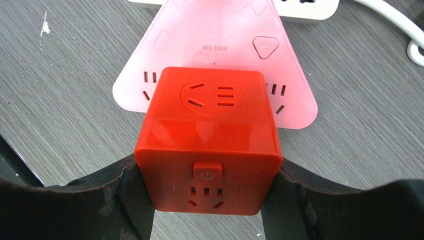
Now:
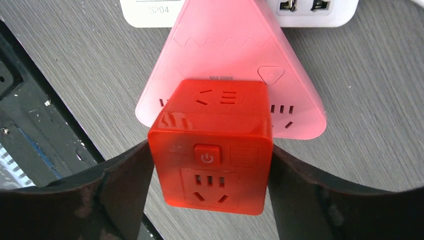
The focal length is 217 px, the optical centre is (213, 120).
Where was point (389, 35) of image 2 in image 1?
[327, 24]
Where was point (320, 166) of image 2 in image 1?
[308, 162]
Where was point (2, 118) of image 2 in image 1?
out of view
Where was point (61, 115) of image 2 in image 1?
[10, 165]
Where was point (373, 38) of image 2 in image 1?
[315, 29]
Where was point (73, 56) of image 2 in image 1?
[28, 95]
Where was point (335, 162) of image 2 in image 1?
[322, 154]
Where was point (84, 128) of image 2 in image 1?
[39, 176]
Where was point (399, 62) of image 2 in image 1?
[343, 44]
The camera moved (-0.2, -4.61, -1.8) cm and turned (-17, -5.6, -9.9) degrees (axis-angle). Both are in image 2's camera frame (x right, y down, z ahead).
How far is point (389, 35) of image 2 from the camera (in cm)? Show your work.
In image 1: (327, 24)
Lens distortion: small
With the camera's turn undone = (327, 24) rotated by (17, 5.6, 9.9) degrees = (408, -47)
Shift in y = -47 − 35 = -82 px
Pixels from centre = -47 − 120 = -167 px
Depth = (focal length × move down − pixels from centre × move ahead) / shift = (217 × (-4.61) − (-167) × (-1.8)) / (-82) = (-1000.37 − 300.6) / (-82) = -1300.97 / (-82) = 15.9 cm
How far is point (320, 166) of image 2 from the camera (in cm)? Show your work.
In image 1: (308, 162)
Lens distortion: small
With the camera's turn undone = (308, 162) rotated by (17, 5.6, 9.9) degrees = (328, 116)
Shift in y = 116 − 166 = -50 px
Pixels from centre = 116 − 120 = -4 px
Depth = (focal length × move down − pixels from centre × move ahead) / shift = (217 × (-4.61) − (-4) × (-1.8)) / (-50) = (-1000.37 − 7.2) / (-50) = -1007.57 / (-50) = 20.2 cm
